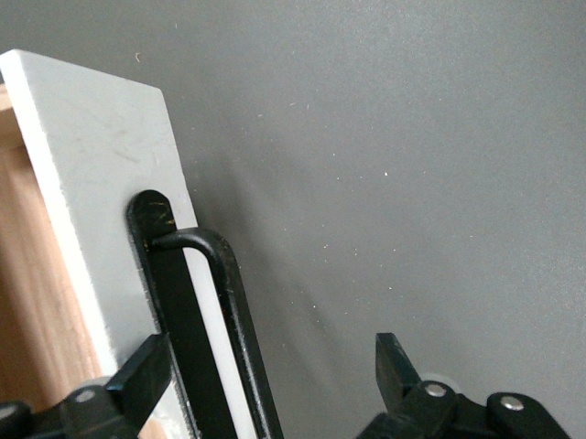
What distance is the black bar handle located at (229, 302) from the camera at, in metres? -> The distance from the camera to the black bar handle located at (229, 302) is 0.159 m.
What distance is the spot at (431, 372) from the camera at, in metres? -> The distance from the camera to the spot at (431, 372) is 0.307 m.
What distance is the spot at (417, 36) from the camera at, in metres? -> The distance from the camera to the spot at (417, 36) is 0.258 m.
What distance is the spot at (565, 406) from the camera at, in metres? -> The distance from the camera to the spot at (565, 406) is 0.285 m.
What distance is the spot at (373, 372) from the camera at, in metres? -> The distance from the camera to the spot at (373, 372) is 0.320 m.
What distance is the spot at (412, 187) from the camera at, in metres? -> The distance from the camera to the spot at (412, 187) is 0.280 m.
